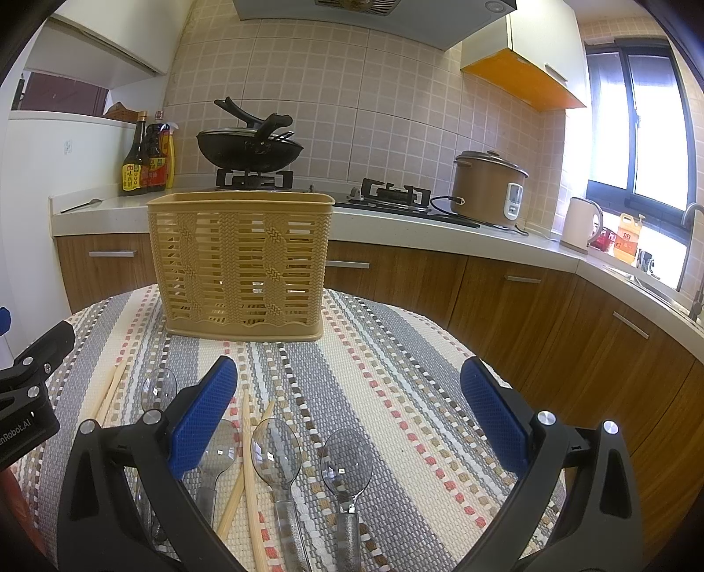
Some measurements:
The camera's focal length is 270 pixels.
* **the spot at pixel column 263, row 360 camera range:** 25 cm
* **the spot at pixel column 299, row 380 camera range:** 23 cm
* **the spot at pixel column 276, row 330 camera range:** 27 cm
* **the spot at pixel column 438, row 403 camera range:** 22 cm
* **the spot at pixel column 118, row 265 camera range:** 41 cm
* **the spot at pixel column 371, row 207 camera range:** 56 cm
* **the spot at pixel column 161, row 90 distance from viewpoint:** 66 cm
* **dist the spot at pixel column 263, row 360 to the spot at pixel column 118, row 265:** 45 cm
